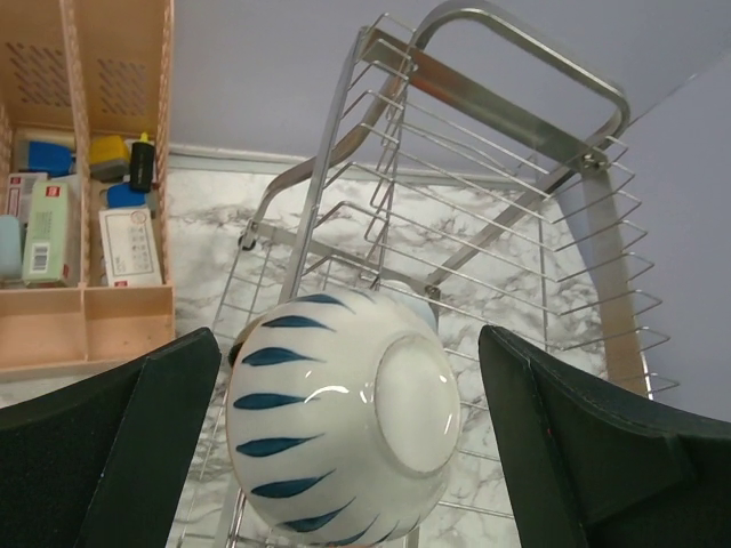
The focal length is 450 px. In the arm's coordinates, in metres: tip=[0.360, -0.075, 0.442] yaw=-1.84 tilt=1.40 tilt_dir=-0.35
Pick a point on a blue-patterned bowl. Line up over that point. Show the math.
Blue-patterned bowl: pixel (344, 424)
Spot straight below the gripper: (330, 351)
Gap right in the picture ≈ 0.007 m
Gap up in the picture ≈ -0.025 m
Picture right, in the arm's axes = (cos(yaw), sin(yaw)) = (cos(-1.84), sin(-1.84)) = (-0.266, -0.964)
Picture up, in the arm's axes = (-sin(yaw), cos(yaw)) = (0.964, -0.266)
Move = gap right * picture right + gap up * picture up = 0.007 * (-0.266, -0.964) + (-0.025) * (0.964, -0.266) = (-0.026, 0.000) m
New position = tip + move = (0.360, -0.075) + (-0.026, 0.000) = (0.334, -0.075) m
Length of the move = sqrt((-0.026)^2 + 0.000^2) = 0.026 m
Lined up before moving (within 0.02 m)? 0.026 >= 0.02, so no
